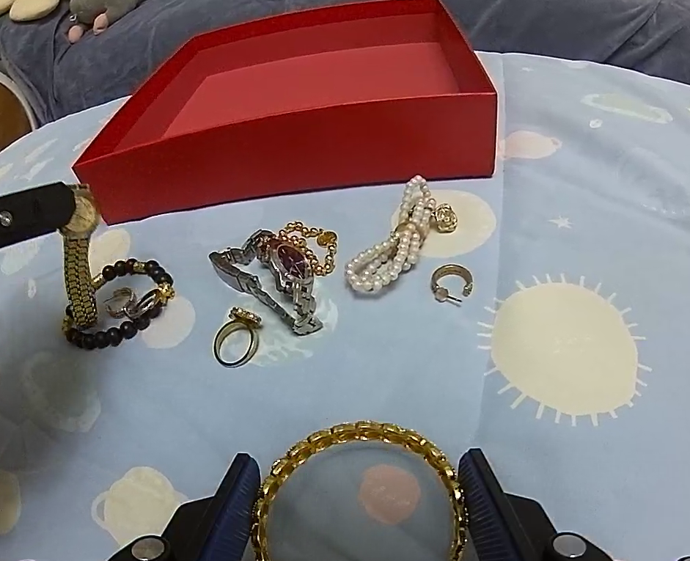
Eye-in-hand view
Operator: Give me the depth of the spot at pixel (564, 209). (in mm)
Robot: 207
Operator: Give an estimate of the distance between the spot at pixel (619, 398) and the spot at pixel (496, 7). (in mm)
Robot: 766
Operator: What's the distance from my viewpoint to the spot at pixel (619, 398)? (in mm)
Robot: 138
Operator: Assess if the spot at pixel (496, 7) is at a larger distance from the camera than the spot at pixel (385, 300).
Robot: Yes.
Operator: the depth at the spot at pixel (23, 363)? (in mm)
Robot: 203
Operator: Depth check: which is nearer the camera, the spot at pixel (323, 205) or the spot at pixel (436, 345)?
Robot: spot at pixel (436, 345)
Operator: Distance of the spot at pixel (564, 209) relative to the spot at pixel (23, 363)? (in mm)
Robot: 300
